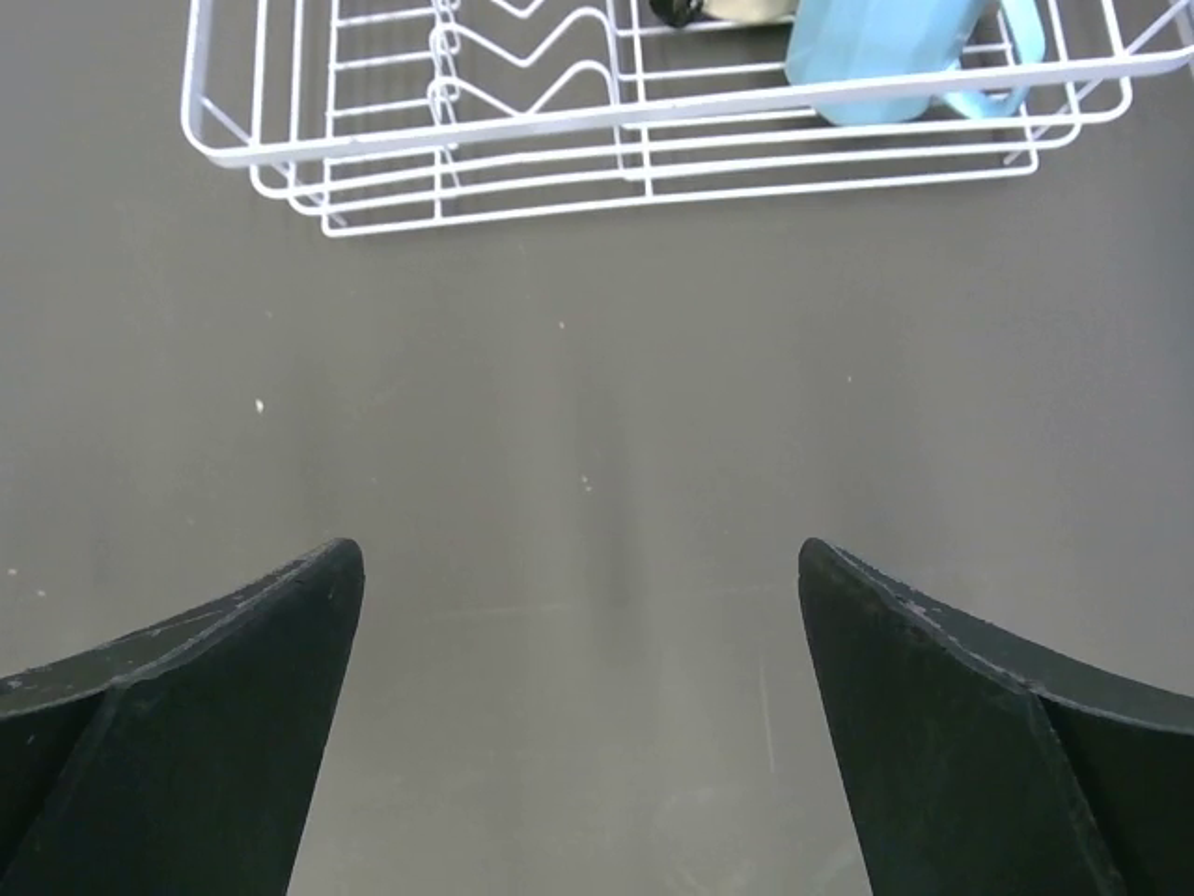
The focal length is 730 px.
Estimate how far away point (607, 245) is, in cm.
39.1
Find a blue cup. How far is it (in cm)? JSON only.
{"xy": [844, 38], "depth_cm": 33.2}
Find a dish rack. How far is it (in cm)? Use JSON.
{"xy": [387, 116], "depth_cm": 42.0}
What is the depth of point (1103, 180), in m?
0.38
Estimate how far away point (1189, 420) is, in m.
0.35
